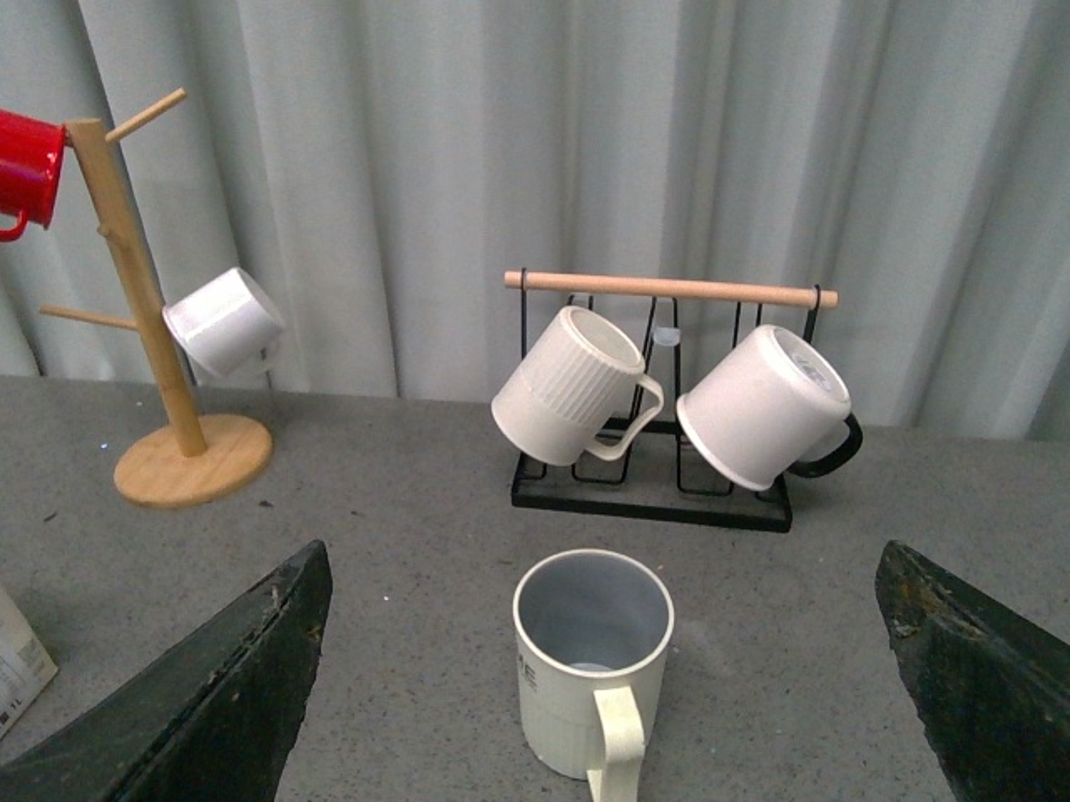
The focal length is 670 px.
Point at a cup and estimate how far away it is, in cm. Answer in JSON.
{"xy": [592, 610], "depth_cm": 39.1}
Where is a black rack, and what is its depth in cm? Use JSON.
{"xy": [662, 480], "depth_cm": 57.3}
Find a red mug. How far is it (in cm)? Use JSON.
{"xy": [30, 142], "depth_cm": 41.6}
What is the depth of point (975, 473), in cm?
58.8
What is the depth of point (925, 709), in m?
0.088
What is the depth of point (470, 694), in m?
0.398
